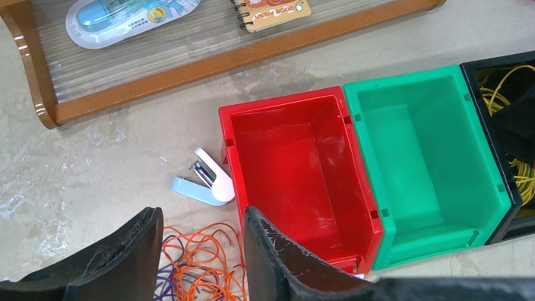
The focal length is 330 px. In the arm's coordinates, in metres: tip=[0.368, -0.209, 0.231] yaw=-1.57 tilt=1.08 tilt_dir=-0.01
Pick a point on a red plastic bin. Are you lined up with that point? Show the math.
Red plastic bin: pixel (280, 99)
Spot straight below the gripper: (206, 230)
Error right in the picture ≈ 0.068 m
Error up in the picture ≈ 0.116 m
Picture right, in the arm's axes = (cos(yaw), sin(yaw)) = (cos(-1.57), sin(-1.57)) = (0.001, -1.000)
Picture up, in the arm's axes = (-sin(yaw), cos(yaw)) = (1.000, 0.001)
Move = error right × picture right + error up × picture up = 0.068 × (0.001, -1.000) + 0.116 × (1.000, 0.001) = (0.116, -0.068) m
Goal = tip + move = (0.368, -0.209) + (0.116, -0.068) = (0.484, -0.277) m
Length of the move = √(0.116² + (-0.068)²) = 0.134 m
Lined up (within 0.02 m)? 0.134 ≥ 0.02, so no
